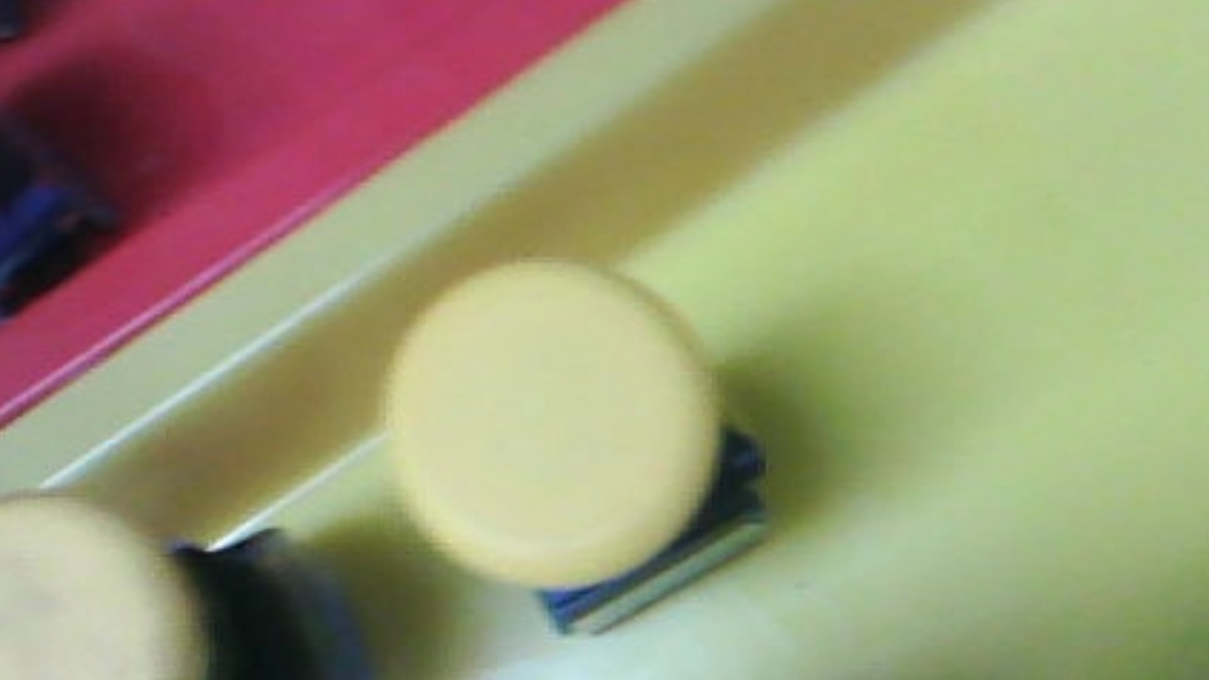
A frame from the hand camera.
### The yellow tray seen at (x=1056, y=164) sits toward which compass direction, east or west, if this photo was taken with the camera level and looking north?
east

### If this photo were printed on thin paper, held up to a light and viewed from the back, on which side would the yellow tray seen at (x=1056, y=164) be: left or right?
left

